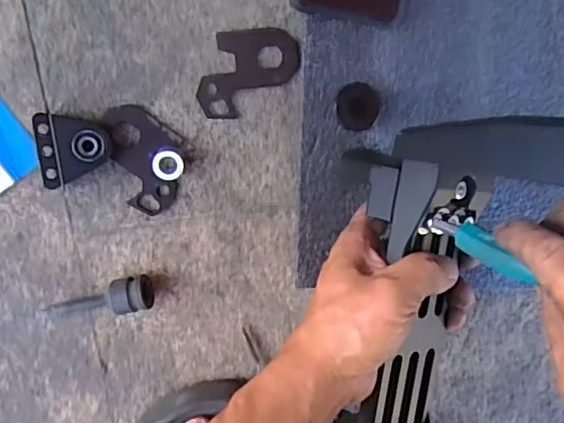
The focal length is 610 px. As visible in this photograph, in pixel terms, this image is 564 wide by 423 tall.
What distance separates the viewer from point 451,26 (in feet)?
1.375

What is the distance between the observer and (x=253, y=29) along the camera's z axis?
41.3 centimetres

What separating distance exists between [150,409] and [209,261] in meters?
0.116

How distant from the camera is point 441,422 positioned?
46.0 centimetres

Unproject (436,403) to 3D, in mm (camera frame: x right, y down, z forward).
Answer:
(117, 145, 458)

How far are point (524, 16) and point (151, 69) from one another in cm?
26.0

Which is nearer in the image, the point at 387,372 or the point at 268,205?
the point at 387,372

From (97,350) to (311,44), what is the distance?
10.30 inches

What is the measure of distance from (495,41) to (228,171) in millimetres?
207

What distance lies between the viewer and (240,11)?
41.0 centimetres

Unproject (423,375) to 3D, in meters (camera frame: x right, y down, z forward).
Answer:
(0.089, 0.103, 0.382)

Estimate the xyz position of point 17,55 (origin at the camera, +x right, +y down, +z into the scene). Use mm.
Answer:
(-175, -103, 401)

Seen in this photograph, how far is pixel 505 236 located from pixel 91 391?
0.306 m

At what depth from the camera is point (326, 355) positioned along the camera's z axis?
1.073 feet

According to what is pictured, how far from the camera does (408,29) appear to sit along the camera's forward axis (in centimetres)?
41.6

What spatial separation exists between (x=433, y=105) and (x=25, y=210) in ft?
0.954

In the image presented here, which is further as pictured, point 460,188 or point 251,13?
point 251,13

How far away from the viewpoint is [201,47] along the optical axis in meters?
0.411

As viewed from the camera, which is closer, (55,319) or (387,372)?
(387,372)

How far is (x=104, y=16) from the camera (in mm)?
404

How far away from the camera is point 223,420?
31.5 centimetres
